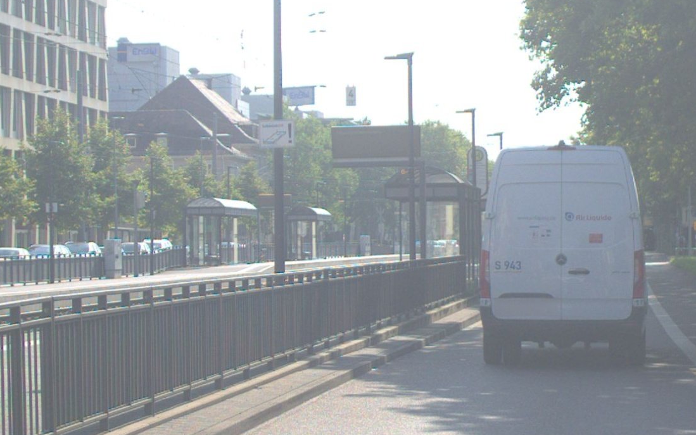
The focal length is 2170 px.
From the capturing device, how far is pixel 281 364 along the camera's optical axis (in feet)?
73.6

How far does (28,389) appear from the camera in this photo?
12.6 metres

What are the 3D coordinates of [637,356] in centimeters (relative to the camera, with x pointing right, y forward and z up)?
(344, 2584, -165)

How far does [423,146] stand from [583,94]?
21383mm

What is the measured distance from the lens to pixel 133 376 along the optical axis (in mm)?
15108

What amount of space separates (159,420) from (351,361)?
354 inches

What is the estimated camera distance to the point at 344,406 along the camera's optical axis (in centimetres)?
1941

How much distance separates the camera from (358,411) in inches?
738

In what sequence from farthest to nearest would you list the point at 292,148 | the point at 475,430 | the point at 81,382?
the point at 292,148 > the point at 475,430 > the point at 81,382

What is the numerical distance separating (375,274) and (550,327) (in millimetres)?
4213

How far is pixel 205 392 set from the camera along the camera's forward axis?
17607 millimetres

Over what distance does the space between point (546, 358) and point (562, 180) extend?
10.6ft

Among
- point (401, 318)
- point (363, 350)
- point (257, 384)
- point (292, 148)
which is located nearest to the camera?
point (257, 384)

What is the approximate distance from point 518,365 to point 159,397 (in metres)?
10.7

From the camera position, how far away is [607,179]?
2506 cm

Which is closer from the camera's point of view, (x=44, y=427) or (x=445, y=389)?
(x=44, y=427)

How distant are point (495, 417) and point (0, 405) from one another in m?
7.28

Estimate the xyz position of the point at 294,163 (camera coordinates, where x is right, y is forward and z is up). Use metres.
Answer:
(-0.59, 23.67, 0.59)

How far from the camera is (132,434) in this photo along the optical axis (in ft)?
48.5

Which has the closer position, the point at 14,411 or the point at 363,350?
the point at 14,411

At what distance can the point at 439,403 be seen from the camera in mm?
20066

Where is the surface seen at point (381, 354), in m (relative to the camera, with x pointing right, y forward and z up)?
(0.41, 26.16, -1.64)

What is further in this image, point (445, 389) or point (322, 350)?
point (322, 350)
